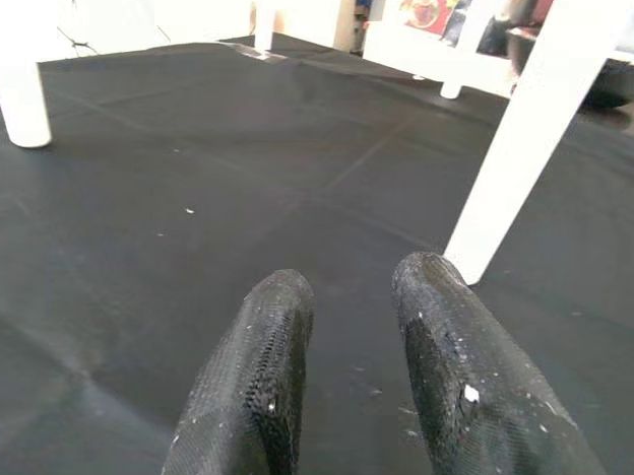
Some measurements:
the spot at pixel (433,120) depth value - 563 mm
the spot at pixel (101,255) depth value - 236 mm
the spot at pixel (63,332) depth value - 191 mm
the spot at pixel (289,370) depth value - 68 mm
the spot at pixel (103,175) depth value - 306 mm
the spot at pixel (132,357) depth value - 187 mm
